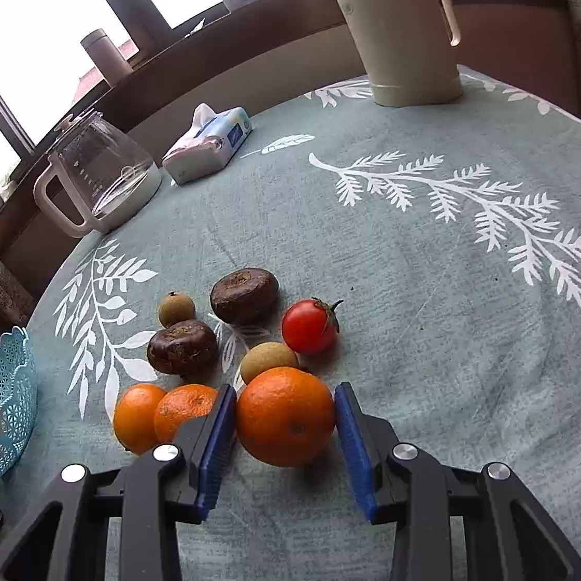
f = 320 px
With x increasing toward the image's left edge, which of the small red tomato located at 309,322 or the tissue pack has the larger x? the tissue pack
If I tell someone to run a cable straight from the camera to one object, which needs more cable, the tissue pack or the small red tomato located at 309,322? the tissue pack
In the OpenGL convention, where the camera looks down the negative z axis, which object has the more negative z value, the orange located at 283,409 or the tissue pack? the tissue pack
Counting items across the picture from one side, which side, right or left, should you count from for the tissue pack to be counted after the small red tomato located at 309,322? right
